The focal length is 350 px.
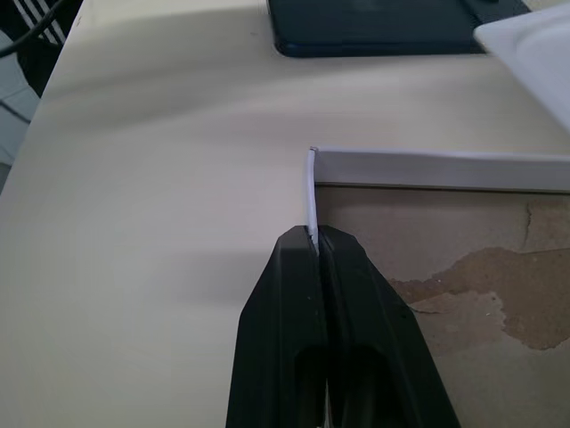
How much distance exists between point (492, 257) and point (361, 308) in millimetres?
77

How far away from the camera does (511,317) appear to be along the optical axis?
105 mm

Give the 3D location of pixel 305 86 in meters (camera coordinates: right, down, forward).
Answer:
(0.013, -0.065, 0.179)

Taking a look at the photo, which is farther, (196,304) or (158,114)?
(158,114)

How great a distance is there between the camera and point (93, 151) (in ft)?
0.50

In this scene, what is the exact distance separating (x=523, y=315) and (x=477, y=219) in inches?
1.31

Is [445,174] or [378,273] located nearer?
[378,273]

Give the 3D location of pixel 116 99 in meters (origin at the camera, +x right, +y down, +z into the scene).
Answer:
(-0.082, -0.057, 0.174)

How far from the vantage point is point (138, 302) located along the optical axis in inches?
4.36

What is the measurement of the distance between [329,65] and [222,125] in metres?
0.07

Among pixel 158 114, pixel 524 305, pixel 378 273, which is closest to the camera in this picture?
pixel 378 273

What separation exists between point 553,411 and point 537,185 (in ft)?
0.24

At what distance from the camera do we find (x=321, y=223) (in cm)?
11.5

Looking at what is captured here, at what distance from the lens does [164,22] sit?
8.44 inches

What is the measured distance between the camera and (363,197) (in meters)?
0.12

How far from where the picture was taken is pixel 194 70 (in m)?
0.19

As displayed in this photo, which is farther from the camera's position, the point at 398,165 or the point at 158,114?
the point at 158,114

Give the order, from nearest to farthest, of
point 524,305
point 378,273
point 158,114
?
1. point 378,273
2. point 524,305
3. point 158,114

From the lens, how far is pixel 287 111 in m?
0.17

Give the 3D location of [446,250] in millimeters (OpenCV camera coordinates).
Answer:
(55, 12, 115)

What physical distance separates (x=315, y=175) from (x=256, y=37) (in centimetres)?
12.6

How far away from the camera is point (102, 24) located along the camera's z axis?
0.21 metres
